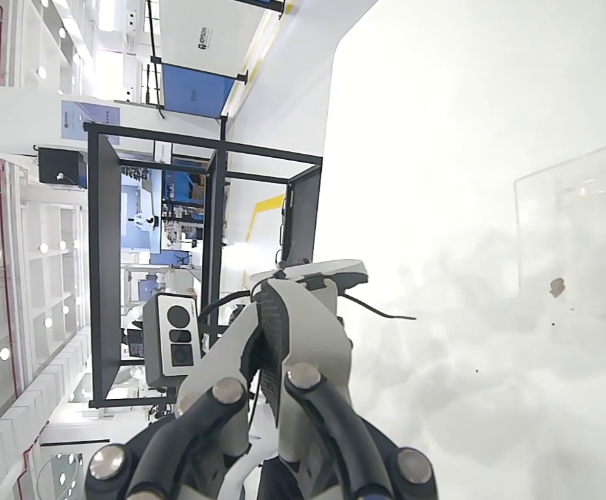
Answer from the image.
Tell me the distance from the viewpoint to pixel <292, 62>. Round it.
99 in.
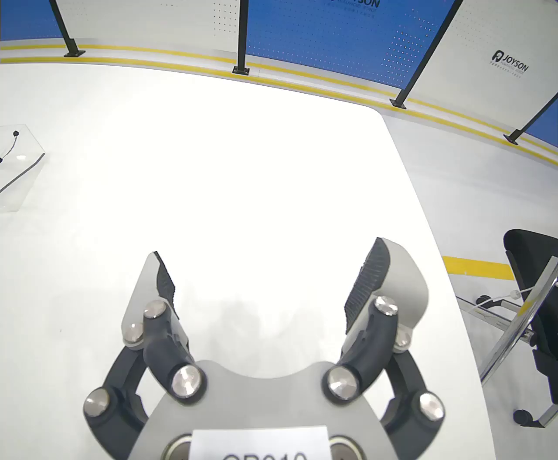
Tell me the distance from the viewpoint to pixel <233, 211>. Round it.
9 in.
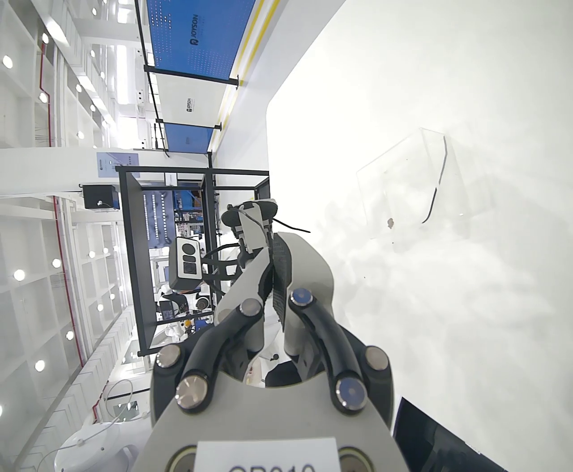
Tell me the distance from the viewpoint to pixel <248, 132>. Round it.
102 in.
